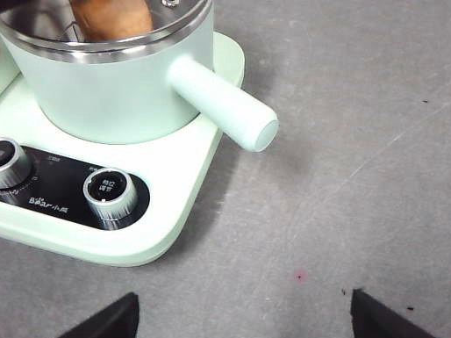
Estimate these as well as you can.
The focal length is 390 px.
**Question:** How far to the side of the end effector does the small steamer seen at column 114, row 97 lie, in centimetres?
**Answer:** 9.2 centimetres to the left.

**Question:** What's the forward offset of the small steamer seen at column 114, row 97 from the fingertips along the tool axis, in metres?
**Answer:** About 0.183 metres.

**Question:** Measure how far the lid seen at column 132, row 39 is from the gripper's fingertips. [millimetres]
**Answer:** About 197 millimetres.

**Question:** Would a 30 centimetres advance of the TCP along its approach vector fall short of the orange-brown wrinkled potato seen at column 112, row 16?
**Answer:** No.

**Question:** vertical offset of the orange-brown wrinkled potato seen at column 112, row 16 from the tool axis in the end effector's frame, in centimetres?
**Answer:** 9.9 centimetres up.

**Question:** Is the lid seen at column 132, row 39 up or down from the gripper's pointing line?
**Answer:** Up.

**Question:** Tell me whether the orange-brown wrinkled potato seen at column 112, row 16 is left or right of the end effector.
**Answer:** Left.

